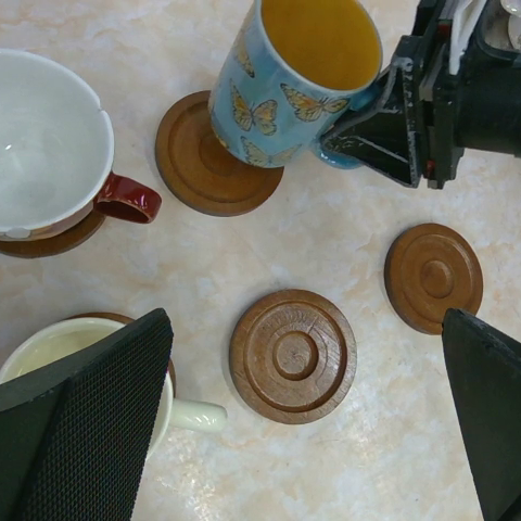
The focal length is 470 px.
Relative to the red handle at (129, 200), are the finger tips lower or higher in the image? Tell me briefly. In the image, the finger tips appear lower than the red handle at (129, 200).
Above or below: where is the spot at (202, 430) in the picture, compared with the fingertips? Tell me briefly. In the picture, the spot at (202, 430) is below the fingertips.
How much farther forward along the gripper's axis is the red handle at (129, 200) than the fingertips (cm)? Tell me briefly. About 13.5 cm, forward only.
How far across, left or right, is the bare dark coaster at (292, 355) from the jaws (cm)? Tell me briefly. About 1.2 cm to the left.
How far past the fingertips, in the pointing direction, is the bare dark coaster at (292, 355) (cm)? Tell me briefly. Around 10.9 cm forward.
